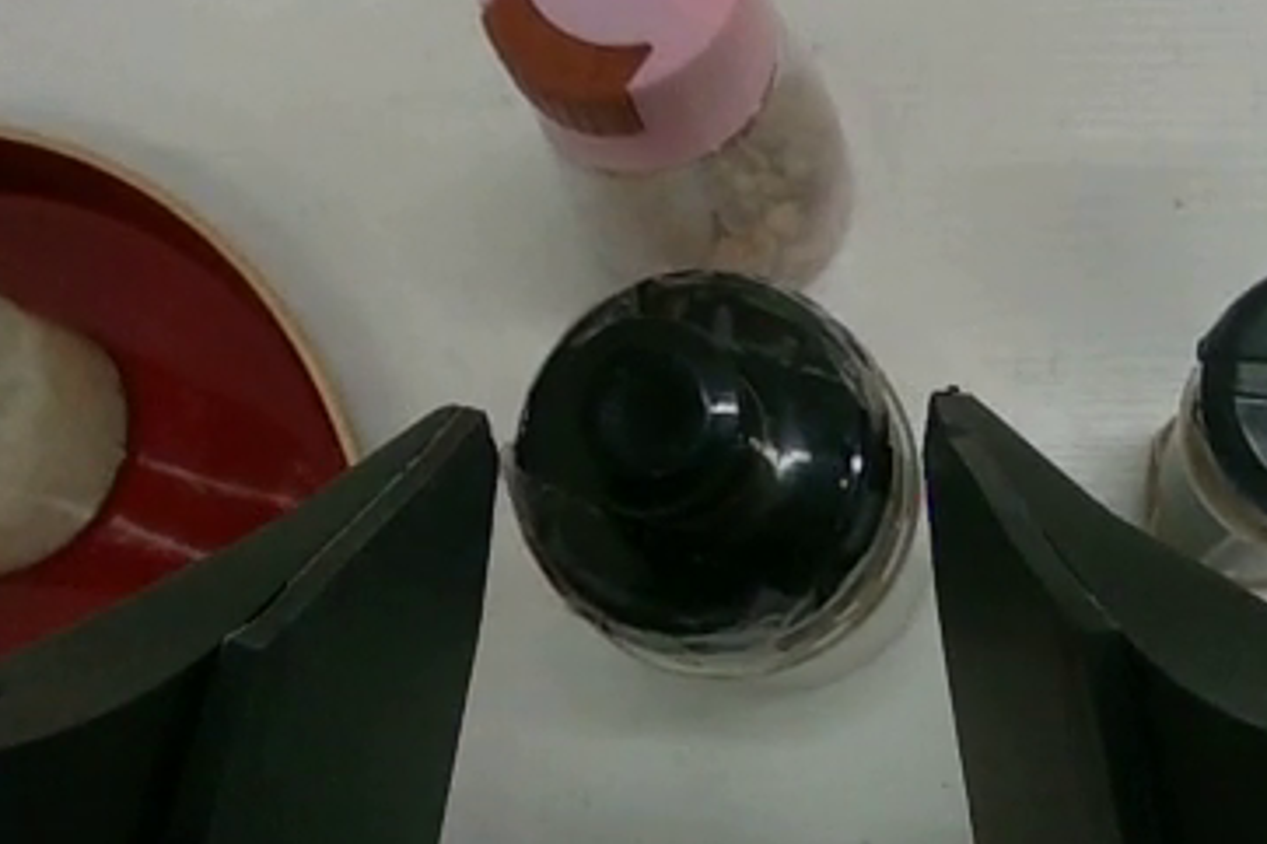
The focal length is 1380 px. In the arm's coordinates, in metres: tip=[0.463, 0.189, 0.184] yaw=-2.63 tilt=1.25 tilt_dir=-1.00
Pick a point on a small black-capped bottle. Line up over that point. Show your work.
Small black-capped bottle: pixel (712, 471)
Spot straight below the gripper: (775, 509)
Offset right in the picture ≈ -0.005 m
Offset up in the picture ≈ 0.002 m
Picture right, in the arm's axes = (cos(yaw), sin(yaw)) = (cos(-2.63), sin(-2.63)) = (-0.872, -0.490)
Picture up, in the arm's axes = (-sin(yaw), cos(yaw)) = (0.490, -0.872)
Move = offset right · picture right + offset up · picture up = -0.005 · (-0.872, -0.490) + 0.002 · (0.490, -0.872) = (0.005, 0.001) m
Target = tip + move = (0.463, 0.189) + (0.005, 0.001) = (0.468, 0.190) m
Length of the move = √(0.005² + 0.001²) = 0.005 m
Lined up before moving (within 0.02 m)? 0.005 < 0.02, so yes
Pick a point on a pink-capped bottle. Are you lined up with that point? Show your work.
Pink-capped bottle: pixel (631, 22)
Spot straight below the gripper: (775, 509)
Offset right in the picture ≈ -0.023 m
Offset up in the picture ≈ 0.083 m
Picture right, in the arm's axes = (cos(yaw), sin(yaw)) = (cos(-2.63), sin(-2.63)) = (-0.872, -0.490)
Picture up, in the arm's axes = (-sin(yaw), cos(yaw)) = (0.490, -0.872)
Move = offset right · picture right + offset up · picture up = -0.023 · (-0.872, -0.490) + 0.083 · (0.490, -0.872) = (0.061, -0.061) m
Target = tip + move = (0.463, 0.189) + (0.061, -0.061) = (0.524, 0.128) m
Length of the move = √(0.061² + (-0.061)²) = 0.086 m
Lined up (within 0.02 m)? 0.086 ≥ 0.02, so no
